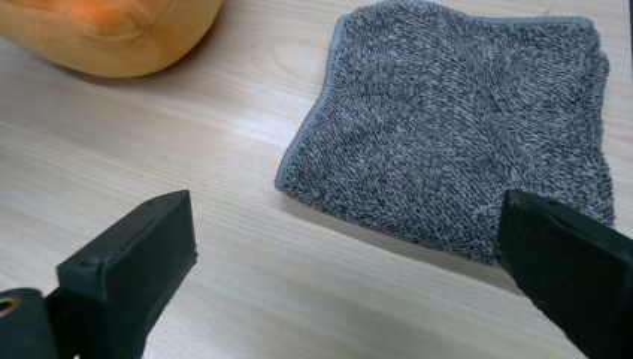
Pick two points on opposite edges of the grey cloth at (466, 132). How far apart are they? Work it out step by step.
Real span ≈ 13.4 cm
Opposite edges: (307, 115), (600, 148)
Span in pixels = √((600 − 307)² + (148 − 115)²) = 295 px
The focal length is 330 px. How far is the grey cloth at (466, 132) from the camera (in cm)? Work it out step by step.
Distance from the camera = focal length × real span / span in pixels = 330 × 13.4 / 295 = 15.0 cm
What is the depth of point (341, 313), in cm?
14.0
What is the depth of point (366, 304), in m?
0.141
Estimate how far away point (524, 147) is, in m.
0.153
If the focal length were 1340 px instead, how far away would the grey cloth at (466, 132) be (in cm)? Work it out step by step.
Distance from the camera = focal length × real span / span in pixels = 1340 × 13.4 / 295 = 60.9 cm
